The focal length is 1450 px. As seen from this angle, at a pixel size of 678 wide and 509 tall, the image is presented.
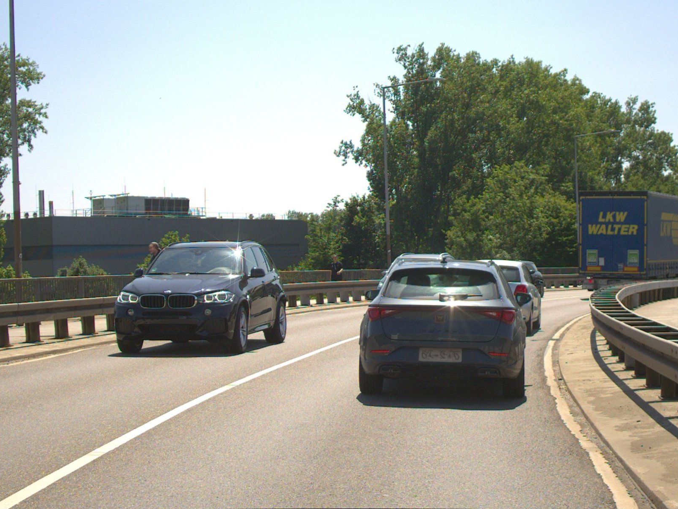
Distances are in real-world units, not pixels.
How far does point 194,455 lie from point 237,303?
11.5 m

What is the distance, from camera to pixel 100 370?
62.5ft

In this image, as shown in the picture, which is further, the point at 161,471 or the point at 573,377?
the point at 573,377

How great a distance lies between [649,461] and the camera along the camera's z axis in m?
10.3

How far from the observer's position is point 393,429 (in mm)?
12809

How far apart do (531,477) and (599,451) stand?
4.23 ft

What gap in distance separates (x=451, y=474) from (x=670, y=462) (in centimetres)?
153

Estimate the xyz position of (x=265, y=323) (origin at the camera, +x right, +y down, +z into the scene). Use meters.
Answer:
(-1.16, 1.09, 23.10)

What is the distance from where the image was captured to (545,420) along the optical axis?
44.8 ft

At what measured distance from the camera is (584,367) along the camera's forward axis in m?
19.6

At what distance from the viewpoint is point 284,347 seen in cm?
2436

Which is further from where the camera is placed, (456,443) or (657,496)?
(456,443)

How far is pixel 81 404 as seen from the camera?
1443 cm

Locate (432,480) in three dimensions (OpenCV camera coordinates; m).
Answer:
(0.63, 1.51, 9.73)

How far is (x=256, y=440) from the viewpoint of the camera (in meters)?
12.0

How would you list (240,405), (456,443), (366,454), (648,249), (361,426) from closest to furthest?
(366,454) → (456,443) → (361,426) → (240,405) → (648,249)

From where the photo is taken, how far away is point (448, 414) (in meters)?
14.1

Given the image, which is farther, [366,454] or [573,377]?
[573,377]

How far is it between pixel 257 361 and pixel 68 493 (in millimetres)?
11970

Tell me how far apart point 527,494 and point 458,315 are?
4778 millimetres

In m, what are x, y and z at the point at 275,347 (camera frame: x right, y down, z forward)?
(-1.06, 1.55, 24.32)

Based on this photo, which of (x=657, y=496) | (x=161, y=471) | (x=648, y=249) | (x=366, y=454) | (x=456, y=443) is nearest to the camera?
(x=657, y=496)

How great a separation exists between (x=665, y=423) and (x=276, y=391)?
17.2ft
